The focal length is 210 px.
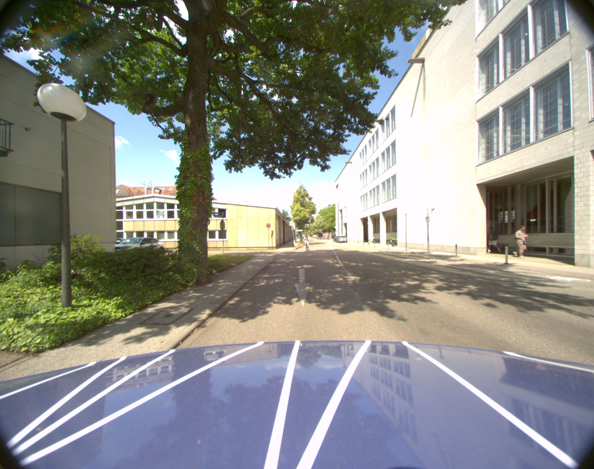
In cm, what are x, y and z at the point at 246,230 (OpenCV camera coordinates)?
(-601, -74, 2435)

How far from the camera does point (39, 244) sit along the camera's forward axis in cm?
845

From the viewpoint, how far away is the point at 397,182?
81.7ft

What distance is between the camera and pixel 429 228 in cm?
1894

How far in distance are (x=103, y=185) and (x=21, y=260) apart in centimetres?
478

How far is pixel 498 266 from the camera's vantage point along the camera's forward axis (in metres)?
9.83

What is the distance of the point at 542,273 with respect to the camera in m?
8.08

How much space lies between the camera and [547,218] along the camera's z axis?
39.7 ft

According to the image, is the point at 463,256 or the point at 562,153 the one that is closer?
the point at 562,153

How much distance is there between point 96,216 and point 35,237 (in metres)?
2.53

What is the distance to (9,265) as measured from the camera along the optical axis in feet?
24.6

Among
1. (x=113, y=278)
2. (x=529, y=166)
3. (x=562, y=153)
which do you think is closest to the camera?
(x=113, y=278)

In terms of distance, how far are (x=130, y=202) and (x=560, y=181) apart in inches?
1518

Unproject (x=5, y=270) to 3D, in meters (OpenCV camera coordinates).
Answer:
(-9.44, 1.08, 6.73)

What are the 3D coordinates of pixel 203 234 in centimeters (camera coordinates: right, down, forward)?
(-290, -7, 636)

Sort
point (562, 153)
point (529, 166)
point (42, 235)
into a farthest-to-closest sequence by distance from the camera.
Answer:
point (529, 166) → point (562, 153) → point (42, 235)

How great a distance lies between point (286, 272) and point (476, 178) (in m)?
14.1

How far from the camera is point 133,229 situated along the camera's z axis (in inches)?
964

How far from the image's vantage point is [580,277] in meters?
7.14

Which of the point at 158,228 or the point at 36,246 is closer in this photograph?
the point at 36,246

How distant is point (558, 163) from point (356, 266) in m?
10.5

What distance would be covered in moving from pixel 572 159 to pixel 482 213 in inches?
195

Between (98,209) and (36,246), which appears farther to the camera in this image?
(98,209)
